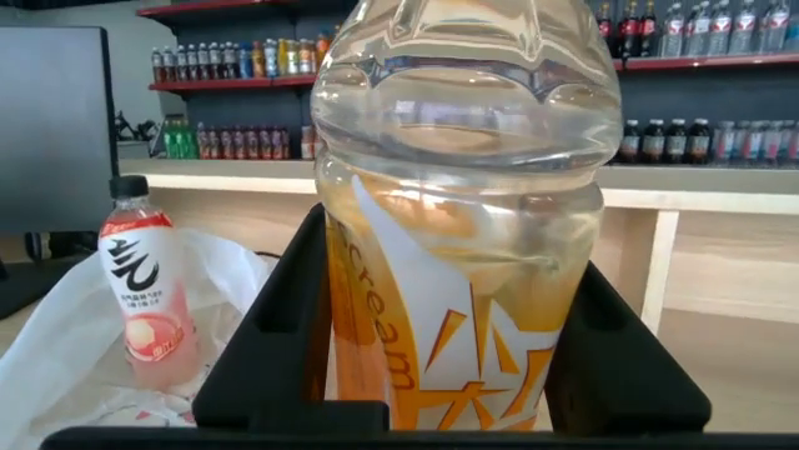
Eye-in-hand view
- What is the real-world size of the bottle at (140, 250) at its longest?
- 20.9 cm
